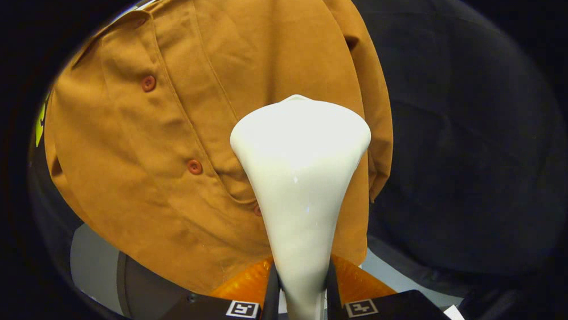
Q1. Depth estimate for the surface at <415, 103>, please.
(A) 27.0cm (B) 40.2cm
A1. B

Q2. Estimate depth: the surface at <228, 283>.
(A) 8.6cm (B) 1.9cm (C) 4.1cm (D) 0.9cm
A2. A

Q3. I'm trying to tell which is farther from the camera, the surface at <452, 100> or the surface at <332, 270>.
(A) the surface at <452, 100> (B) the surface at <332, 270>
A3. A

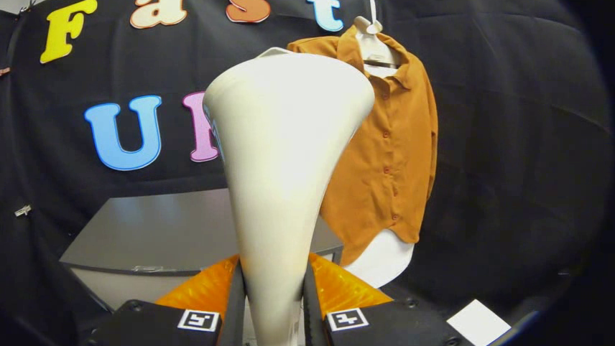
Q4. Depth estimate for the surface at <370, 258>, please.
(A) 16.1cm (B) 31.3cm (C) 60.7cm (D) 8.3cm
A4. C

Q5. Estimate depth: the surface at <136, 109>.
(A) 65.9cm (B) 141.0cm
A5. A

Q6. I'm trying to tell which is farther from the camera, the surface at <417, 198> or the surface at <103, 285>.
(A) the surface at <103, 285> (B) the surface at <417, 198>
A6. B

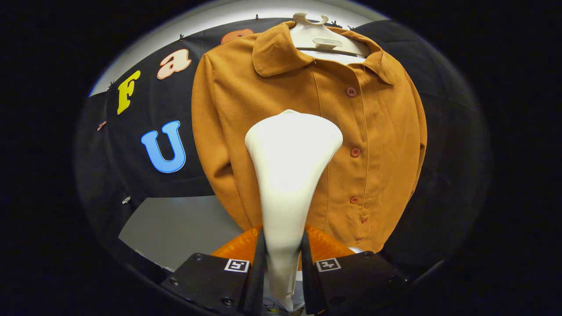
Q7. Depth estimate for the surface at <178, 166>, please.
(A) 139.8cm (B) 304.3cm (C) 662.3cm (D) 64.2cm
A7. D

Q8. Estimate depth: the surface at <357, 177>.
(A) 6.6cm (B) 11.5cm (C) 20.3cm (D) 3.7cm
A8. C

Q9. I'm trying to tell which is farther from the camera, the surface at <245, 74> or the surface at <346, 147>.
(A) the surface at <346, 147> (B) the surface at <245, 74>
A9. A

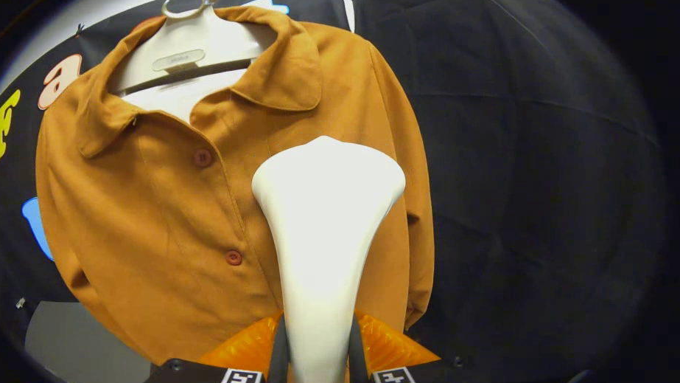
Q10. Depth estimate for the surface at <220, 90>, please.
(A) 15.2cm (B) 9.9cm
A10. A

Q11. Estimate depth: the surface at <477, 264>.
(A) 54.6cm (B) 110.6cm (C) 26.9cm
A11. A

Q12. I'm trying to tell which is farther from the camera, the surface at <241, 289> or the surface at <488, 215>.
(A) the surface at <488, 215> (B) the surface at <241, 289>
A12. A

